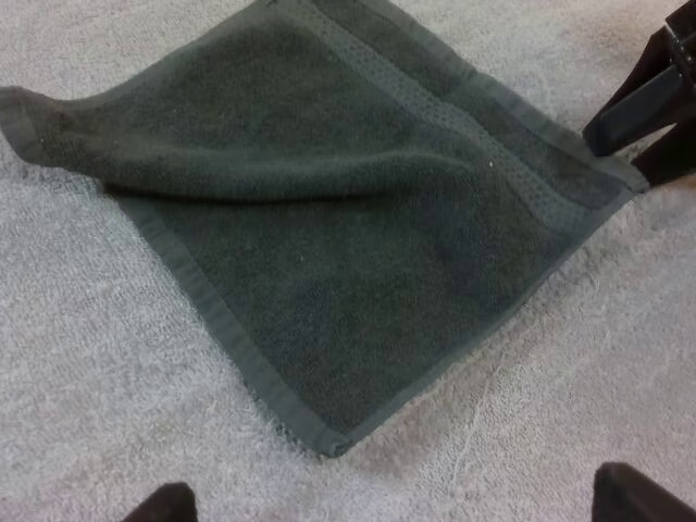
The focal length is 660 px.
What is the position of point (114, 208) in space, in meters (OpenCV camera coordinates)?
(-0.120, -0.031, 0.330)

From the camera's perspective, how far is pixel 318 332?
1.059ft

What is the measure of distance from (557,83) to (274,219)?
9.75 inches

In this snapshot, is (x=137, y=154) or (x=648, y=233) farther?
(x=648, y=233)

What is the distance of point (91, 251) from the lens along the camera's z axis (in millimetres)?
320

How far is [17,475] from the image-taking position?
0.28 meters

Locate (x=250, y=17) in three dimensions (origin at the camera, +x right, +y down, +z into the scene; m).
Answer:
(-0.064, -0.150, 0.395)

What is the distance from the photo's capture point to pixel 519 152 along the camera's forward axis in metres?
0.41

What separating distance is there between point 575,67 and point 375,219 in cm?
22.2

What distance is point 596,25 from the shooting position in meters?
0.48

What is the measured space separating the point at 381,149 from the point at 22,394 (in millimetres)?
218

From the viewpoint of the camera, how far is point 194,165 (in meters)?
0.29

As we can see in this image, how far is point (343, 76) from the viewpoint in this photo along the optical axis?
39.3 centimetres

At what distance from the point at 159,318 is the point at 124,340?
0.02 m

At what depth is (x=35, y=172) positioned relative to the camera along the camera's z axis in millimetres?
328

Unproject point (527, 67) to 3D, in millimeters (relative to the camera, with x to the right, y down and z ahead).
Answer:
(113, -135, 444)

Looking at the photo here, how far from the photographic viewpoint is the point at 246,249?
287 mm

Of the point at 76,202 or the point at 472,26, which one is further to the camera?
the point at 472,26

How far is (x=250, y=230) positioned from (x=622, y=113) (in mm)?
216

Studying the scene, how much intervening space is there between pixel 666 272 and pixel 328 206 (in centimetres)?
22.4

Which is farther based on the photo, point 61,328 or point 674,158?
point 674,158
